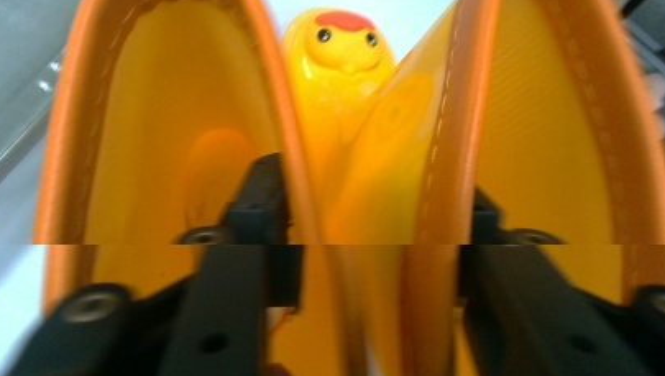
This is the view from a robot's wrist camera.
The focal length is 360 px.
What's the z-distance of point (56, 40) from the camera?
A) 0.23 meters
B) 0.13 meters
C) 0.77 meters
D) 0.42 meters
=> A)
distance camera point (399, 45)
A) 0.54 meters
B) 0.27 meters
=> B)
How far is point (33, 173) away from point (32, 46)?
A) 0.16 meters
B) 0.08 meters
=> B)
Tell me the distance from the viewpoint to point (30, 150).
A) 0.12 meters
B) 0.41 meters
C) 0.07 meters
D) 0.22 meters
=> D)
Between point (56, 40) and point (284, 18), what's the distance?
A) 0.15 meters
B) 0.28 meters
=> A)
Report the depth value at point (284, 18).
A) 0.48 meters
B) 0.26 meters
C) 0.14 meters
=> B)
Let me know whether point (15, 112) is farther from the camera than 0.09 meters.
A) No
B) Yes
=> B)
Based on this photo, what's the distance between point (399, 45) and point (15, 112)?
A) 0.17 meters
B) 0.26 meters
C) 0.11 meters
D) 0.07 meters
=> B)
